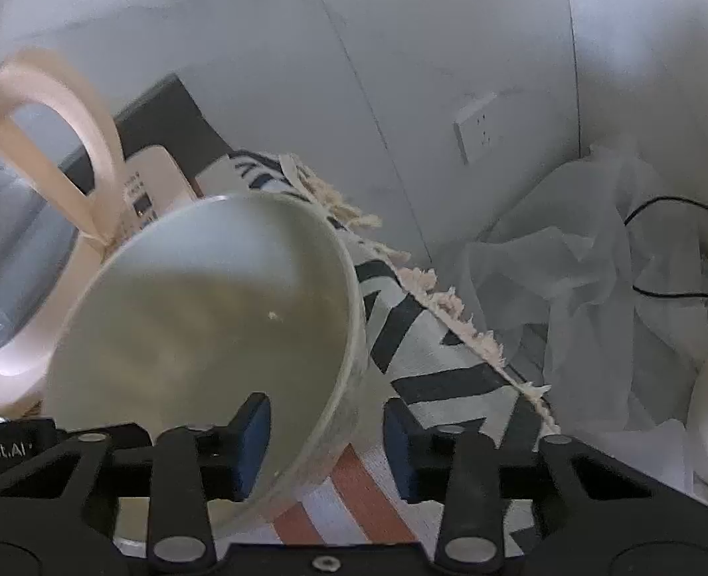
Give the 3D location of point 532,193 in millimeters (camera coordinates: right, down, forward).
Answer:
(310, -161, 807)

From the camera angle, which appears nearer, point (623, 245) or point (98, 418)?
point (98, 418)

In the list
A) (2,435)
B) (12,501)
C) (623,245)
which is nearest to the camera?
(12,501)

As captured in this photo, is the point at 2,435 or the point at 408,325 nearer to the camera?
the point at 2,435

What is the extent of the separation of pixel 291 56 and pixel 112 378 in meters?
0.393

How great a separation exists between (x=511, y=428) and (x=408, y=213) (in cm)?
56.1

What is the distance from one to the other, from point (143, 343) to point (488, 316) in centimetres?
60.9

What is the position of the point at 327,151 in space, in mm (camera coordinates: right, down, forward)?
(-31, -165, 582)

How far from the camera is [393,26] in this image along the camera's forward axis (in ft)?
1.708

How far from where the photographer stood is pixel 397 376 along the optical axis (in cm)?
21.7

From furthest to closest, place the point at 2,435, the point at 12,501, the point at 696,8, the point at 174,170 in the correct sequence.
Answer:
the point at 696,8 > the point at 174,170 > the point at 2,435 > the point at 12,501

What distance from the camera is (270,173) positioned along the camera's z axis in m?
0.350

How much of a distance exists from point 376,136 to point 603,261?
0.411 metres

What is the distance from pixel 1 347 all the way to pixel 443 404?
278 millimetres

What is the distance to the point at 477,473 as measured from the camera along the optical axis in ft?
0.257

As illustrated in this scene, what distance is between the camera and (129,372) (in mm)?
230

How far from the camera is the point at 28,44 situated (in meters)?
0.324

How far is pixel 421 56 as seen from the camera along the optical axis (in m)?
0.568

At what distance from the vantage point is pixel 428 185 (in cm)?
71.2

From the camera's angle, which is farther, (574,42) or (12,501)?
(574,42)

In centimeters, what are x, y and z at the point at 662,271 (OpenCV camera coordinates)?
(51.1, -2.8, 70.5)

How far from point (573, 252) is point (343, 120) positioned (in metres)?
0.411

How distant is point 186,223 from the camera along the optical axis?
231mm
